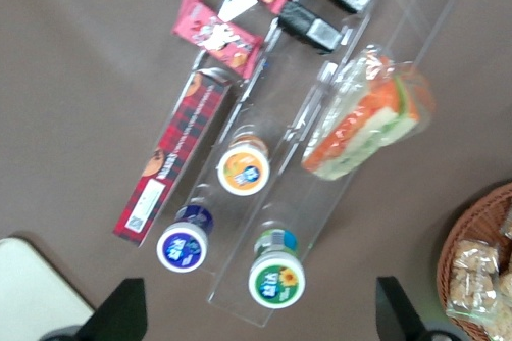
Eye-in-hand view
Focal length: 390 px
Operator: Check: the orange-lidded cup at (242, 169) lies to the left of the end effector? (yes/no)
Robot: Yes.
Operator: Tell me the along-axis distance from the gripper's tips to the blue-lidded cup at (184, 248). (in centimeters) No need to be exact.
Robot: 27 cm.
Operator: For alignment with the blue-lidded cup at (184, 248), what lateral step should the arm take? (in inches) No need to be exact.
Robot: 4 in to the left.
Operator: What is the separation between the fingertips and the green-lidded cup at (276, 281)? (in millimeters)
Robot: 242 mm.
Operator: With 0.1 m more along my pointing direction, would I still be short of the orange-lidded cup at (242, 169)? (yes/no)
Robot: Yes.
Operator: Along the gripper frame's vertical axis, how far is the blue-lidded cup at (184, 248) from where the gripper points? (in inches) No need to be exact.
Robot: 4 in down.
